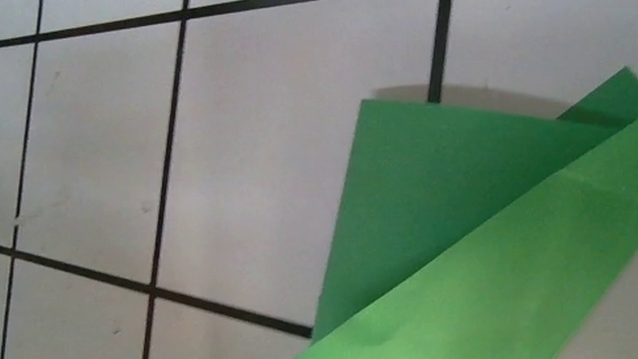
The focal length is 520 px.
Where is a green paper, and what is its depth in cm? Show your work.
Location: (467, 331)
Endpoints: (480, 226), (564, 342)
Apparent size = √((564 - 480)² + (342 - 226)²) = 143 px
True size ≈ 3.2 cm
Depth = focal length · true size / apparent size = 520 · 3.2 / 143 = 11.6 cm
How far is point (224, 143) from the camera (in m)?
0.173
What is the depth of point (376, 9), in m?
0.145
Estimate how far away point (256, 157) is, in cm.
16.6
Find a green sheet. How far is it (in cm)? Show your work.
Location: (488, 226)
Endpoints: (342, 204), (616, 276)
Apparent size = √((616 - 342)² + (276 - 204)²) = 283 px
True size ≈ 7.0 cm
Depth = focal length · true size / apparent size = 520 · 7.0 / 283 = 12.9 cm
